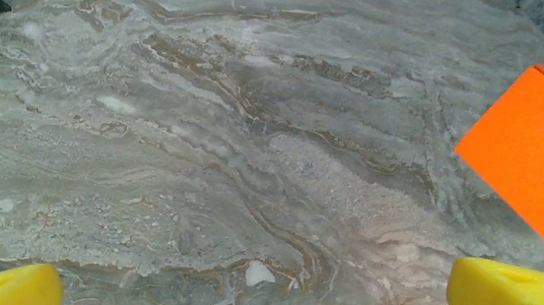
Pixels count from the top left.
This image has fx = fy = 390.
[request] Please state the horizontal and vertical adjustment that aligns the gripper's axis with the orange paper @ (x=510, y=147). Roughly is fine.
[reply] right 18 centimeters, then down 5 centimeters
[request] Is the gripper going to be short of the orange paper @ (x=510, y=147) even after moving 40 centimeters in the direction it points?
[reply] no
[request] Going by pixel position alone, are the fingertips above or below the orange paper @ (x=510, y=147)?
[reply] below
